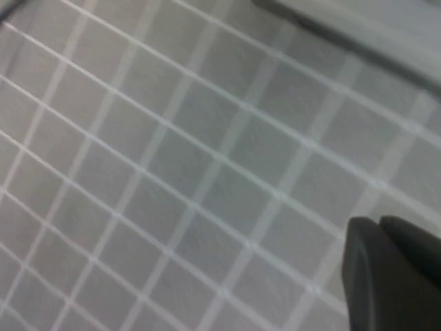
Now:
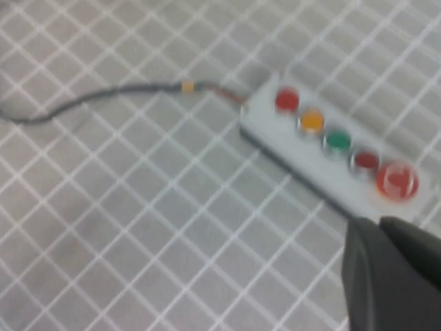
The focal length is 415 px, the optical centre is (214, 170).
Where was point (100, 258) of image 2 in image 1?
[96, 261]
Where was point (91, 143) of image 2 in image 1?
[38, 89]
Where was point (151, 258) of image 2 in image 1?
[163, 252]
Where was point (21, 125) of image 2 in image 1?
out of view
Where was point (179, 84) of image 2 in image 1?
out of view
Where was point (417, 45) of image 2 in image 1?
out of view
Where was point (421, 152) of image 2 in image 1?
out of view
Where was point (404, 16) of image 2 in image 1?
out of view
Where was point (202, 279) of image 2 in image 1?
[245, 270]
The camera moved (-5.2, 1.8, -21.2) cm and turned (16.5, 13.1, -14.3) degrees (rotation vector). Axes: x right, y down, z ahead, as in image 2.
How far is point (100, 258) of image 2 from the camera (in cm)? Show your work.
Match in image 1: (96, 261)
Lens distortion: small
Without the rotation = (96, 261) rotated by (-16.5, -13.1, 14.3) degrees = (-77, 362)
Shift in x = -77 - 100 = -177 px
Pixels from centre = -77 - 214 = -291 px
Depth = (focal length * move right - pixels from centre * move ahead) / shift = (415 * (-5.2) - (-291) * (-21.2)) / (-177) = (-2158 - 6169.2) / (-177) = -8327.2 / (-177) = 47.0 cm
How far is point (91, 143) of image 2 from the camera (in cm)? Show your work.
Match in image 1: (38, 89)
Lens distortion: small
Without the rotation = (38, 89) rotated by (-16.5, -13.1, 14.3) degrees = (-65, 149)
Shift in x = -65 - 91 = -156 px
Pixels from centre = -65 - 214 = -279 px
Depth = (focal length * move right - pixels from centre * move ahead) / shift = (415 * (-5.2) - (-279) * (-21.2)) / (-156) = (-2158 - 5914.8) / (-156) = -8072.8 / (-156) = 51.7 cm
